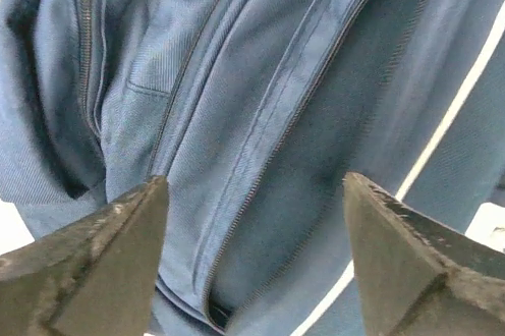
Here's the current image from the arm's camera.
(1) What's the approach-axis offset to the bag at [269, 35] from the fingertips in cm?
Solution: 6.7 cm.
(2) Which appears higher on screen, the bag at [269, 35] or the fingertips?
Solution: The bag at [269, 35].
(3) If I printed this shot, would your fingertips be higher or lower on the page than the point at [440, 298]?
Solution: Higher.
